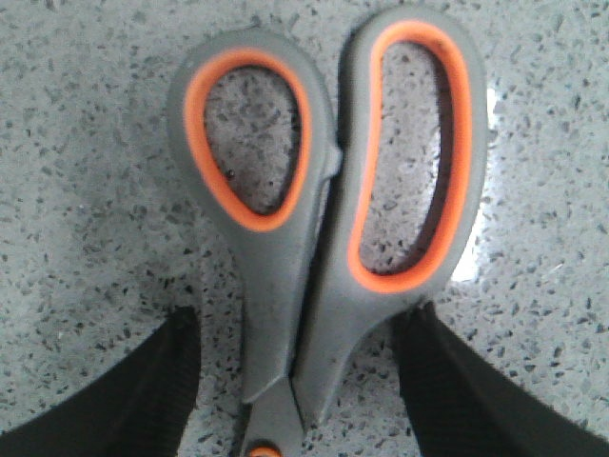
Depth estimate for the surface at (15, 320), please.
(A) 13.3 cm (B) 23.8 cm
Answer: A
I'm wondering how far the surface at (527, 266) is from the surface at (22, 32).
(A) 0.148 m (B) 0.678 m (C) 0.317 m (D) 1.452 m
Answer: A
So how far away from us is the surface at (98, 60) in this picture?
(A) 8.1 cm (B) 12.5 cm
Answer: B
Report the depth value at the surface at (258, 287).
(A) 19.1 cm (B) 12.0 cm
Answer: B
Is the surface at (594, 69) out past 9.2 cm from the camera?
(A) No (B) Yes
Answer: B
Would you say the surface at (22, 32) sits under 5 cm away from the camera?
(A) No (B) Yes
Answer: A
